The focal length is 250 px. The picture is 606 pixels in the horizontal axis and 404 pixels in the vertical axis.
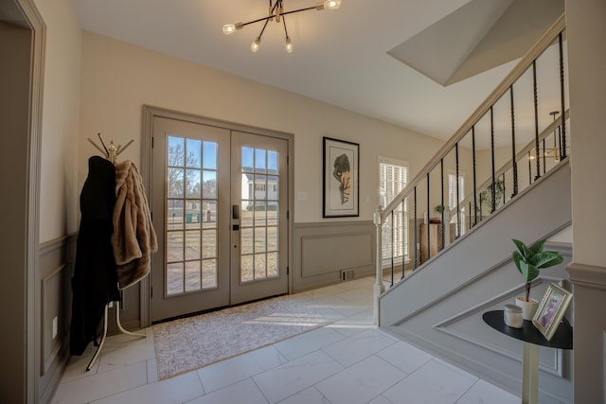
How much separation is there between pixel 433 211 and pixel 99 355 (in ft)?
19.5

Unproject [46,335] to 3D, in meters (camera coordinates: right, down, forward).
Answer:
(-1.58, 0.83, 1.58)

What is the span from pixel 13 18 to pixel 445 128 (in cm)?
577

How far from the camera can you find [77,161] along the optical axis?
2.27 meters

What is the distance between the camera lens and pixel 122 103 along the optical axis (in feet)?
8.12

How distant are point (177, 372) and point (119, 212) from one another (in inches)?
49.8

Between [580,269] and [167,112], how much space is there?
3249 millimetres

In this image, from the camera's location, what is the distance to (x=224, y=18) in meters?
2.18

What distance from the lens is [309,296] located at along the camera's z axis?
345cm

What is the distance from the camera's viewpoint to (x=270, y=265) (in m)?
3.38

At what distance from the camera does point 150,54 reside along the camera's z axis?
2.62 meters

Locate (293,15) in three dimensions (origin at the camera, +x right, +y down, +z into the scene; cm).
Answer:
(-8, -157, 215)

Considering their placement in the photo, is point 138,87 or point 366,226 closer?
point 138,87

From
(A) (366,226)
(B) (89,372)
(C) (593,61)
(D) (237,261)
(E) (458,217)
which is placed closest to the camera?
(C) (593,61)

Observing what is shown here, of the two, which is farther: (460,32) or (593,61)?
(460,32)

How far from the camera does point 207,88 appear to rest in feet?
9.61

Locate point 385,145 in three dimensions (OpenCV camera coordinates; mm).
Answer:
(1554, -1066, 4781)

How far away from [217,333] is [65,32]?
107 inches

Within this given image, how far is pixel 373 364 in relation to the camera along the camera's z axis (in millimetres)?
1950

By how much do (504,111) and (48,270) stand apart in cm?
606

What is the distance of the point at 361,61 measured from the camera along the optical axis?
9.33 feet

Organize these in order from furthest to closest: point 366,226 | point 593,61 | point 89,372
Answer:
point 366,226 → point 89,372 → point 593,61

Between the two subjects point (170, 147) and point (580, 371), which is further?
point (170, 147)
